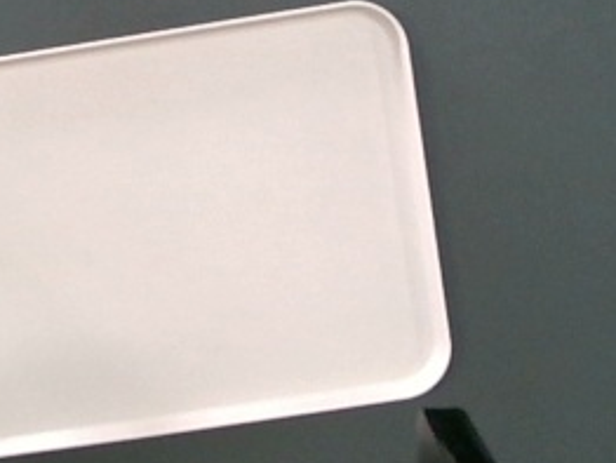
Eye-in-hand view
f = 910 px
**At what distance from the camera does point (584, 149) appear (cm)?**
That's 61.3 centimetres.

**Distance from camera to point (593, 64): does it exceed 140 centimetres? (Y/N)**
N

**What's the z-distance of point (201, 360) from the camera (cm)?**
About 61.2 centimetres from the camera.

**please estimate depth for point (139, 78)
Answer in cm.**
I'd estimate 57.4 centimetres.

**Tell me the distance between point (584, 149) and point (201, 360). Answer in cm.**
Estimated: 28.7 centimetres.

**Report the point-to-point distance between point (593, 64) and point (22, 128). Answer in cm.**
Approximately 37.4 centimetres.

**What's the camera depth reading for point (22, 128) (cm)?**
It's roughly 57.2 centimetres from the lens.

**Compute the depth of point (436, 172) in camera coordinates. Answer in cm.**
Somewhere near 60.6 centimetres.

